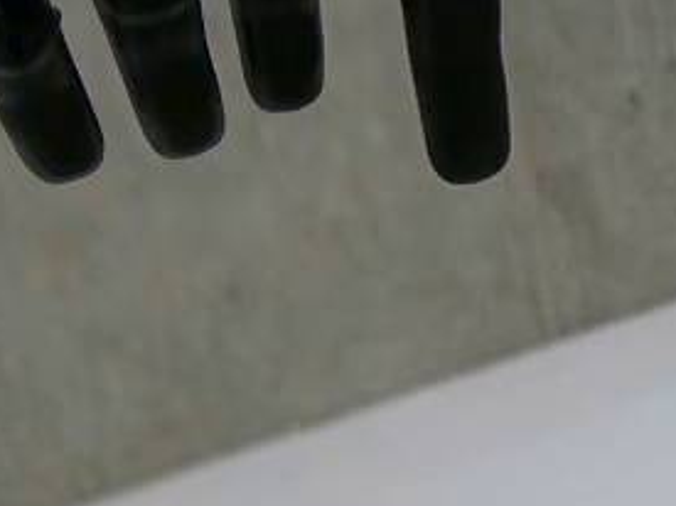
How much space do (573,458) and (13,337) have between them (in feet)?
1.122

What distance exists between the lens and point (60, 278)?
1.976 ft

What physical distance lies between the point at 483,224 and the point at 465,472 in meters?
0.229

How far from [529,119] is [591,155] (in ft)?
0.175

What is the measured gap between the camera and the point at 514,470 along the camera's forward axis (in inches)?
17.97

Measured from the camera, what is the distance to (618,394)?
20.58 inches

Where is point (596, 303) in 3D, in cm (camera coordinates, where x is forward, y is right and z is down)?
(68.4, 18.6, 3.5)

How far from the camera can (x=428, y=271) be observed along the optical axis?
0.654 m

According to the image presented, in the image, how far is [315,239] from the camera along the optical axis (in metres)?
0.635

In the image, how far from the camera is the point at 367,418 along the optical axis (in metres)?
0.622

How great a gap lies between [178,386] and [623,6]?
1.296 ft

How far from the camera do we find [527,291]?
0.671 meters

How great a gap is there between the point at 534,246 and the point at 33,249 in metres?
0.323

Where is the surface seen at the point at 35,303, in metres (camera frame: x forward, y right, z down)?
(0.601, -0.178, 0.032)

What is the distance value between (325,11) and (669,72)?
0.249m

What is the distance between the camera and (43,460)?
23.82 inches

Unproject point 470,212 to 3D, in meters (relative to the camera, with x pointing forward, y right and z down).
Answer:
(0.658, 0.090, -0.027)

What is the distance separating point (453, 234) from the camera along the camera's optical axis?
2.153 ft
